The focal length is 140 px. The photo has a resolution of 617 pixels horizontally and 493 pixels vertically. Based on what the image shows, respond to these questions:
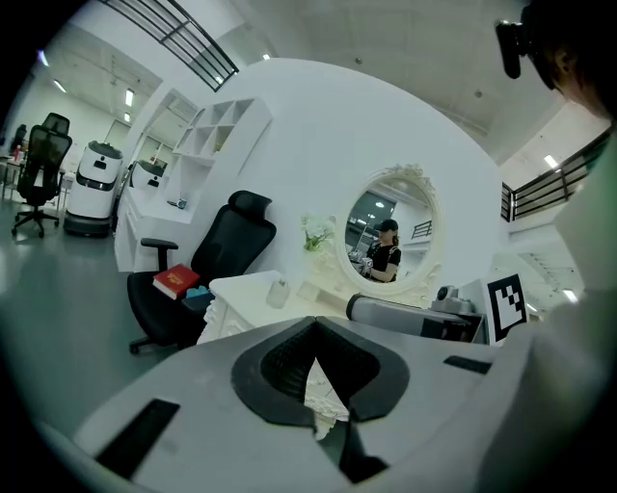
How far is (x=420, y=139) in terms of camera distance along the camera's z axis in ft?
2.108

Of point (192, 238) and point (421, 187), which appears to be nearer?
point (421, 187)

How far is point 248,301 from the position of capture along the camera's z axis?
16.45 inches

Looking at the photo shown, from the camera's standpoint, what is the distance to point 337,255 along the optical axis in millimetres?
704

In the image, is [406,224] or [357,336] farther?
[406,224]

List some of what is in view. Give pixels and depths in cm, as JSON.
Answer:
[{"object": "small container", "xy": [279, 293], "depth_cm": 45.1}]

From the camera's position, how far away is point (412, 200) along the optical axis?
26.23 inches

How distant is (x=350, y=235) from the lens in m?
0.733

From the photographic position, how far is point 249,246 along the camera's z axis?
2.729ft

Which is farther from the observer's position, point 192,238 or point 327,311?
point 192,238

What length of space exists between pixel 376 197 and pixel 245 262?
2.672 ft

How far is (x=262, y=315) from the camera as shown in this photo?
1.281ft

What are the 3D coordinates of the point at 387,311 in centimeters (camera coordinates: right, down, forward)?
(5.7, 4.9, 9.6)

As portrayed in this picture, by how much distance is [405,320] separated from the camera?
8.9 centimetres

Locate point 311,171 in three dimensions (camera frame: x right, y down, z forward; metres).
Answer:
(0.007, -0.484, 0.879)

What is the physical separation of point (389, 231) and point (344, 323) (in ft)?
2.406

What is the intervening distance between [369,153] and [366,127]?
22.3cm

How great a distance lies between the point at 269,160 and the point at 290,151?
0.587 feet
